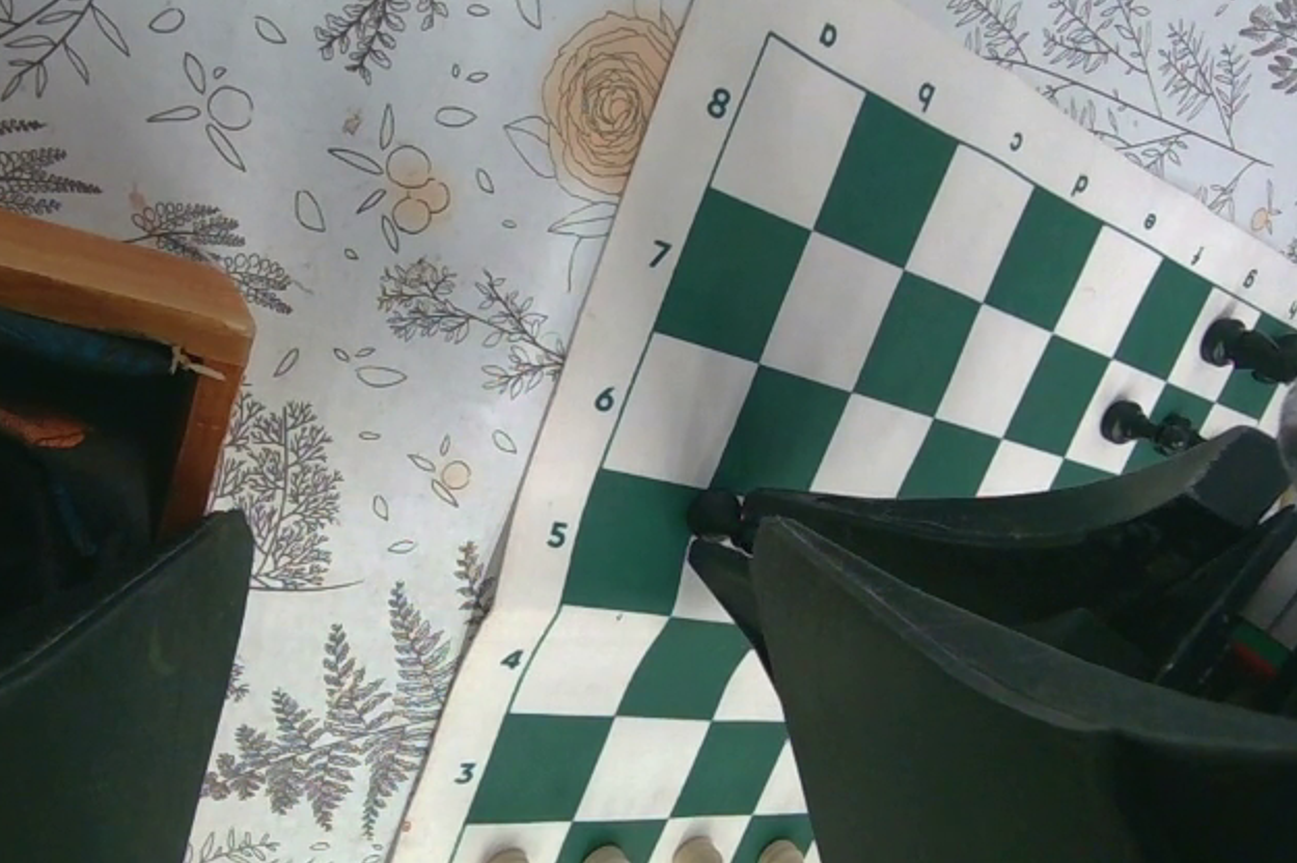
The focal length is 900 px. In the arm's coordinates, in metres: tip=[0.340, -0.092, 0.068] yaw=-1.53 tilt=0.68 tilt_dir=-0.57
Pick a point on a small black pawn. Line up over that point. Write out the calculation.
Small black pawn: pixel (1273, 357)
Spot straight below the gripper: (390, 421)
Gap right in the image ≈ 0.310 m
Gap up in the image ≈ -0.013 m, ignoring height (the point only appears above the landing spot because of the viewpoint)
Image right, in the arm's axes = (cos(yaw), sin(yaw)) = (cos(-1.53), sin(-1.53)) = (0.041, -0.999)
Image up, in the arm's axes = (-sin(yaw), cos(yaw)) = (0.999, 0.041)
Move = gap right · image right + gap up · image up = 0.310 · (0.041, -0.999) + (-0.013) · (0.999, 0.041) = (0.000, -0.310) m
Target = tip + move = (0.340, -0.092) + (0.000, -0.310) = (0.340, -0.402) m
Distance to move = √(0.000² + (-0.310)²) = 0.310 m
Lined up to begin with (within 0.02 m)? 0.310 ≥ 0.02, so no
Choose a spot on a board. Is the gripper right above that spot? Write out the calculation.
Board: pixel (905, 276)
Spot straight below the gripper: (390, 421)
Gap right in the image ≈ 0.150 m
Gap up in the image ≈ 0.023 m
Image right, in the arm's axes = (cos(yaw), sin(yaw)) = (cos(-1.53), sin(-1.53)) = (0.041, -0.999)
Image up, in the arm's axes = (-sin(yaw), cos(yaw)) = (0.999, 0.041)
Move = gap right · image right + gap up · image up = 0.150 · (0.041, -0.999) + 0.023 · (0.999, 0.041) = (0.029, -0.149) m
Target = tip + move = (0.340, -0.092) + (0.029, -0.149) = (0.369, -0.241) m
Distance to move = √(0.029² + (-0.149)²) = 0.152 m
Lined up (within 0.02 m)? 0.152 ≥ 0.02, so no
